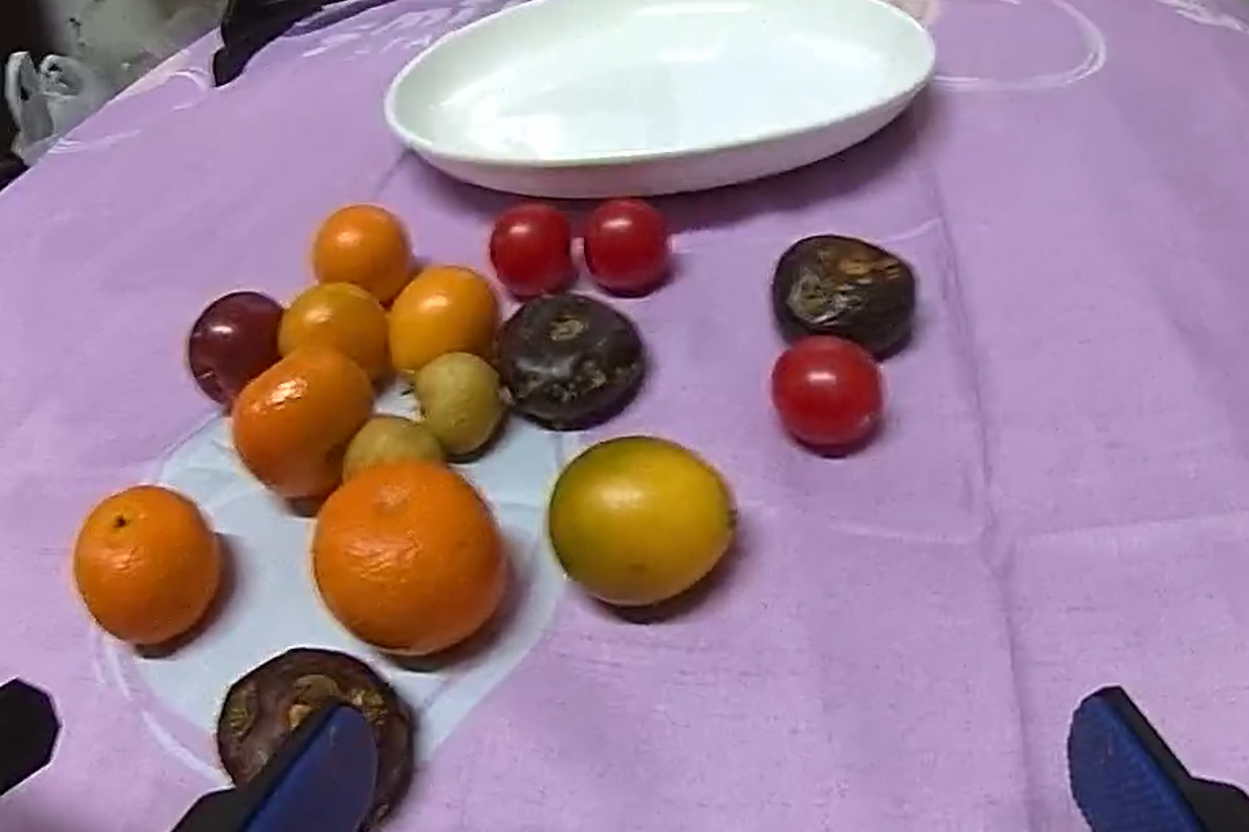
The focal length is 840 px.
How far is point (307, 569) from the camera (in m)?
0.205
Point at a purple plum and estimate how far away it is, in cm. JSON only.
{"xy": [232, 341], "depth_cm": 23.3}
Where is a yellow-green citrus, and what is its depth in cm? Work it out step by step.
Pixel: (640, 517)
Endpoints: (562, 470), (716, 573)
Span in the image = sqrt((716 - 562)^2 + (573 - 470)^2) = 185 px
True span: about 4.0 cm
Distance from the camera = focal length * true span / span in the image = 840 * 4.0 / 185 = 18.2 cm
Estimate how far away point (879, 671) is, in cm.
17.4
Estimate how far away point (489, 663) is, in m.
0.183
